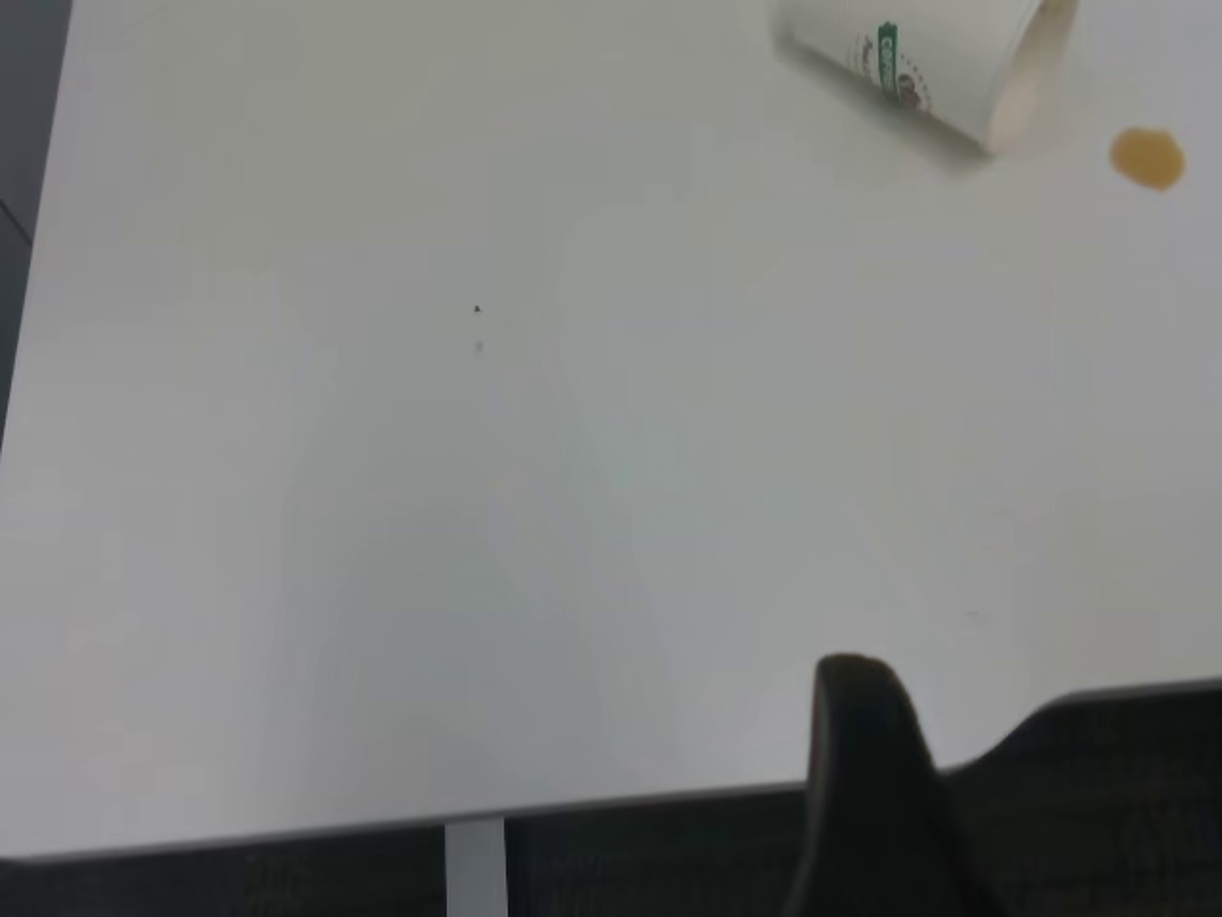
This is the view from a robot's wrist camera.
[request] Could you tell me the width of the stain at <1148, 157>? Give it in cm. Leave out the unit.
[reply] 3.7
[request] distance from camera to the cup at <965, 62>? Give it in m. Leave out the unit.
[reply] 0.549
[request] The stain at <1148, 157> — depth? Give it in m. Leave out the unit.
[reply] 0.600
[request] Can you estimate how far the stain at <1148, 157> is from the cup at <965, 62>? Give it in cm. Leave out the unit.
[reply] 12.3
